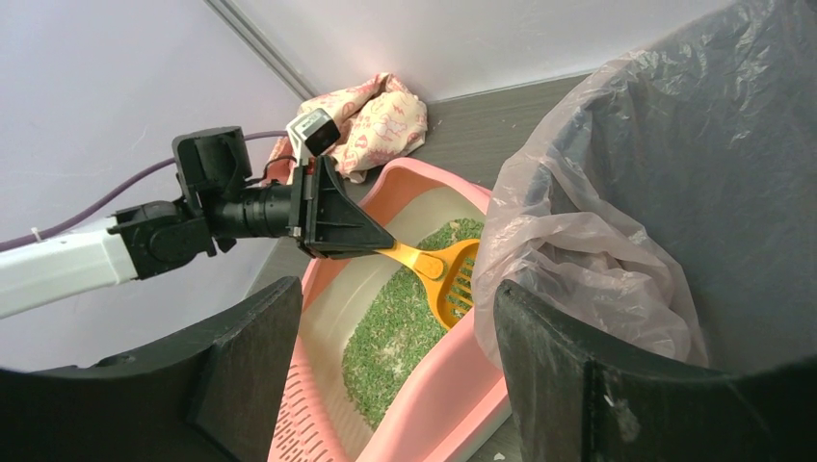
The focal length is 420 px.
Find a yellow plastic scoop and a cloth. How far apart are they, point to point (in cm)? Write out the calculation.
Yellow plastic scoop: at (440, 267), depth: about 40.6 cm
Cloth: at (379, 115), depth: about 71.4 cm
Difference in the image plane: about 25.0 cm
Depth difference = 71.4 - 40.6 = 30.8 cm
Straight-line distance = sqrt(difference in the image plane^2 + depth difference^2) = sqrt(25.0^2 + 30.8^2) = 39.7 cm
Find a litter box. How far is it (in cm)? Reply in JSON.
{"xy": [449, 409], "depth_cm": 32.5}
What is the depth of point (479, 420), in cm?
32.8
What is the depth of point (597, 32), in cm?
56.0
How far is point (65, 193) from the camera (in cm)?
67.7
